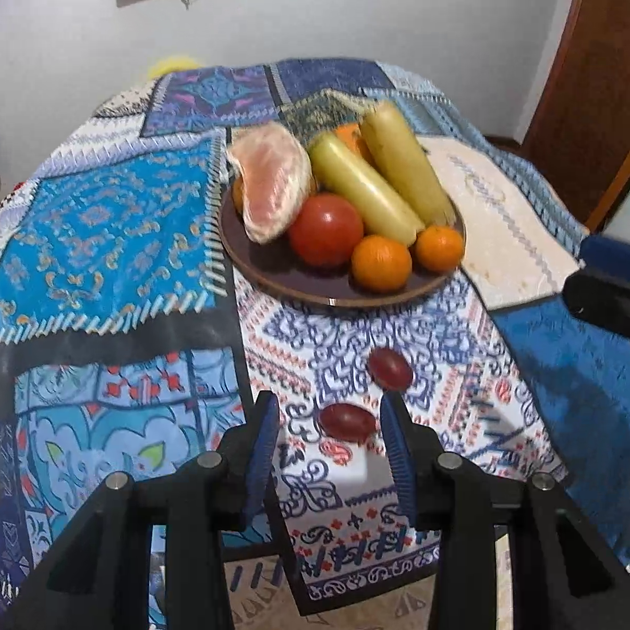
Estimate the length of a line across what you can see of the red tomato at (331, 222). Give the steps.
Physical size ≈ 4.8 cm
Endpoints: (306, 264), (346, 200)
Apparent size = √((346 − 306)² + (264 − 200)²) = 75 px
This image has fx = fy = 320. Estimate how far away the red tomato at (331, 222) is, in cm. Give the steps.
Distance from the camera = focal length × physical size / apparent size = 320 × 4.8 / 75 = 20.5 cm
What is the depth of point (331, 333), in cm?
19.4
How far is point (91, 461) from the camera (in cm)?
12.1
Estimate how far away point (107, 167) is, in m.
0.288
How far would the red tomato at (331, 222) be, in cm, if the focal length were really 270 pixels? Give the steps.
Distance from the camera = focal length × physical size / apparent size = 270 × 4.8 / 75 = 17.3 cm
